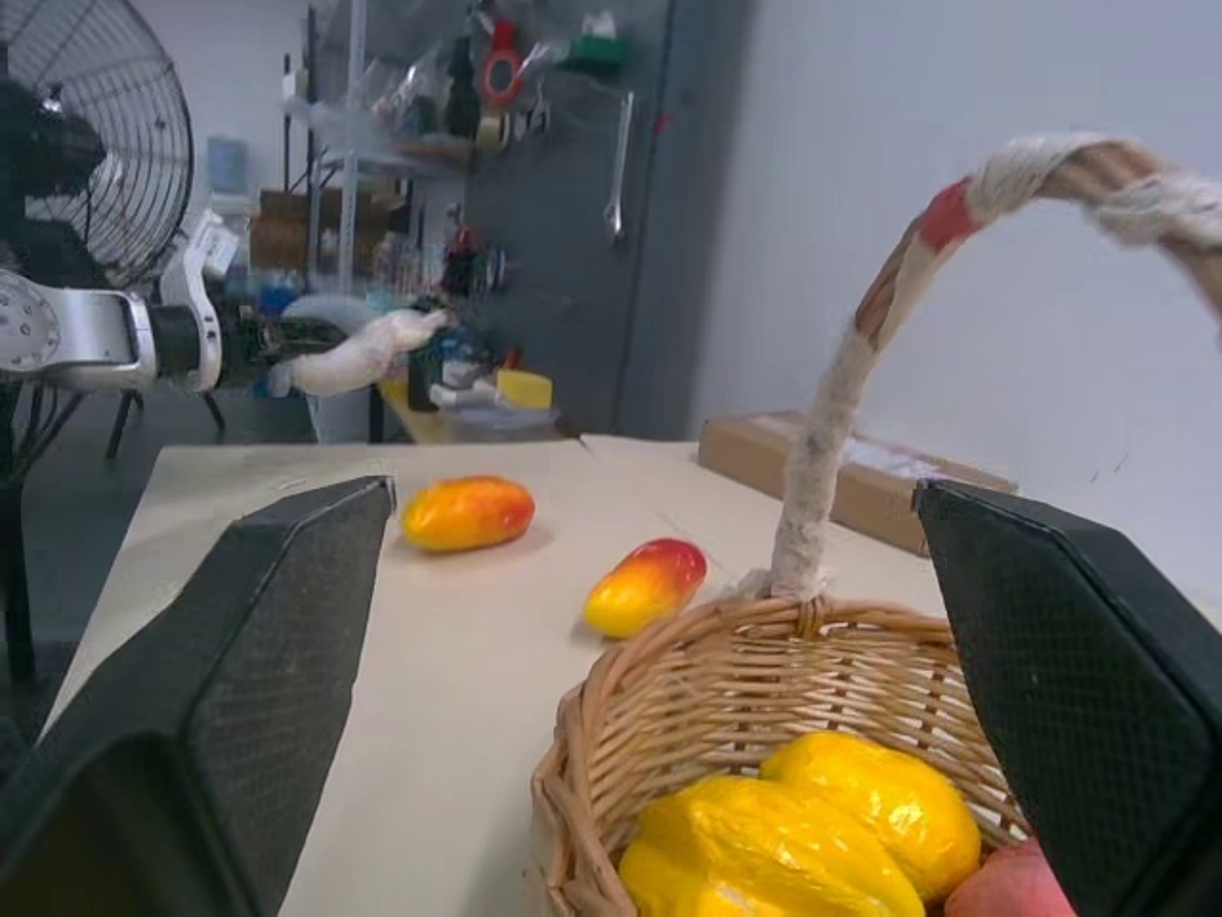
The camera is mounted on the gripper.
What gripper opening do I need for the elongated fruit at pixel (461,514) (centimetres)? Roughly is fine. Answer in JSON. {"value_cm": 5}
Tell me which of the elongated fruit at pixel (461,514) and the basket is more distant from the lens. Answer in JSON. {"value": "elongated fruit"}
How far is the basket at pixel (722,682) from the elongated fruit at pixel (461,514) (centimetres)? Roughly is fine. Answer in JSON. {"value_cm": 26}
